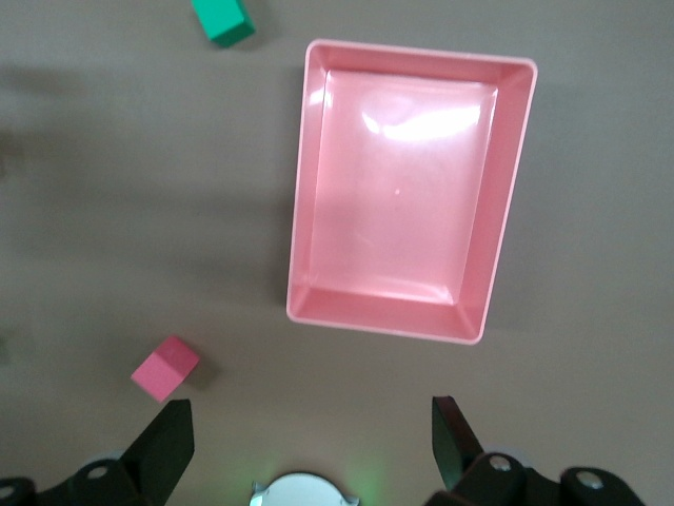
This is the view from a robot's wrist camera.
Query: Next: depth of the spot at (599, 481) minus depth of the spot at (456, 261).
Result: approximately -47.8 cm
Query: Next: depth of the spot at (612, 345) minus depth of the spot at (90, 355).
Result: approximately -8.9 cm
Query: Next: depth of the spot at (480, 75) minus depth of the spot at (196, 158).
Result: approximately -9.1 cm
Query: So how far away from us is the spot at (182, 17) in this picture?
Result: approximately 52.2 cm
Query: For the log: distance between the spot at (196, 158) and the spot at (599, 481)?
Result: approximately 57.3 cm
